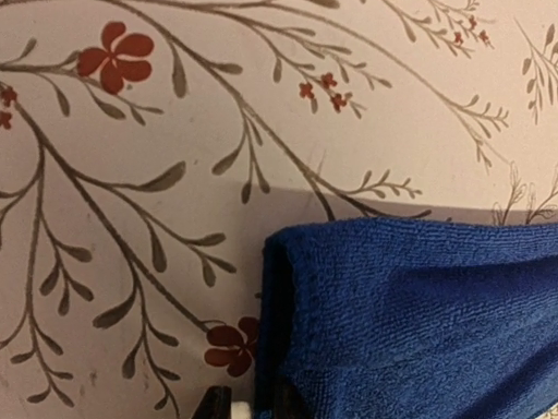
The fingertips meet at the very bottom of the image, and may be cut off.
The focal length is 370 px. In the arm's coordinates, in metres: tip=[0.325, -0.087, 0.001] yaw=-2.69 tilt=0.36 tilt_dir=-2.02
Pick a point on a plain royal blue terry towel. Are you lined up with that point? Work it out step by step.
Plain royal blue terry towel: pixel (425, 337)
Where the gripper would land: (251, 397)
Error right in the image ≈ 0.052 m
Error up in the image ≈ 0.013 m
Image right, in the arm's axes = (cos(yaw), sin(yaw)) = (cos(-2.69), sin(-2.69)) = (-0.900, -0.436)
Image up, in the arm's axes = (-sin(yaw), cos(yaw)) = (0.436, -0.900)
Move = error right × image right + error up × image up = 0.052 × (-0.900, -0.436) + 0.013 × (0.436, -0.900) = (-0.041, -0.034) m
Goal = tip + move = (0.325, -0.087) + (-0.041, -0.034) = (0.284, -0.121) m
Distance to move = √((-0.041)² + (-0.034)²) = 0.053 m
Lined up (within 0.02 m)? 0.053 ≥ 0.02, so no
